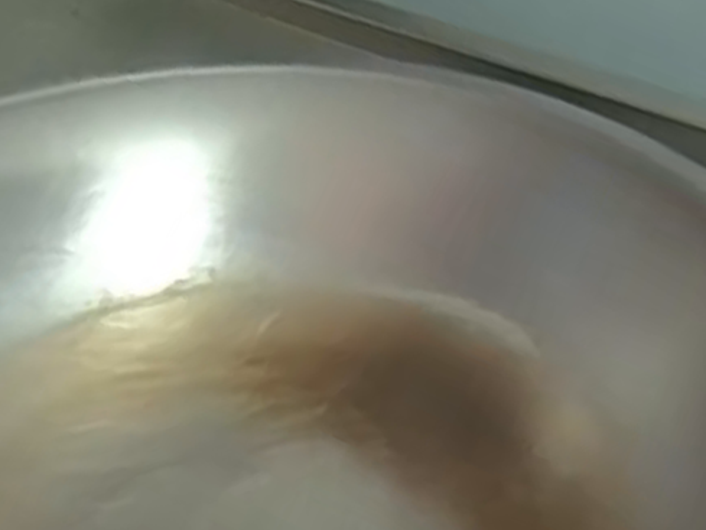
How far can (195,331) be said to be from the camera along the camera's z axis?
1.090 meters

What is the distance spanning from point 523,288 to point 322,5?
48.5cm

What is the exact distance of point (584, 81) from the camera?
1142 millimetres

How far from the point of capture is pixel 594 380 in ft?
3.028

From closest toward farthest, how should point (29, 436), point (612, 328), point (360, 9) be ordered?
point (612, 328)
point (29, 436)
point (360, 9)

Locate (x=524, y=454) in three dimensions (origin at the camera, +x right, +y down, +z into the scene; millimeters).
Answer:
(151, 166, 976)

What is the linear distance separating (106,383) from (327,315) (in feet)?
0.686

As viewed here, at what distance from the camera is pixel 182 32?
4.559 feet

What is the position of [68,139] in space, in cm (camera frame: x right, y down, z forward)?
(-26.6, -12.1, 110.1)

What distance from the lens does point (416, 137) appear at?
107.1cm

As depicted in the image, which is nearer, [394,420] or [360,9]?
[394,420]

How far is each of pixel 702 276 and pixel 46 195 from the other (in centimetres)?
61.2

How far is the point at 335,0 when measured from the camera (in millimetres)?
1335

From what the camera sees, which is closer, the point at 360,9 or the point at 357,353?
the point at 357,353

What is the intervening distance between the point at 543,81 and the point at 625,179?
0.218 meters

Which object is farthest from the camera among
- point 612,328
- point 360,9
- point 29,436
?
point 360,9

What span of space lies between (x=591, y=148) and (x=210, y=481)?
452mm

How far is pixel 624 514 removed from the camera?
33.50 inches

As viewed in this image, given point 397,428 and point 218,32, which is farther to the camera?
point 218,32

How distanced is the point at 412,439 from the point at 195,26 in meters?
0.620

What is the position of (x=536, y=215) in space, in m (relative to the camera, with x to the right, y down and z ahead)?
(0.170, -0.045, 1.018)

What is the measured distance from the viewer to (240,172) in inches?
43.82

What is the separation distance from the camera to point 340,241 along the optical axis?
3.666 feet
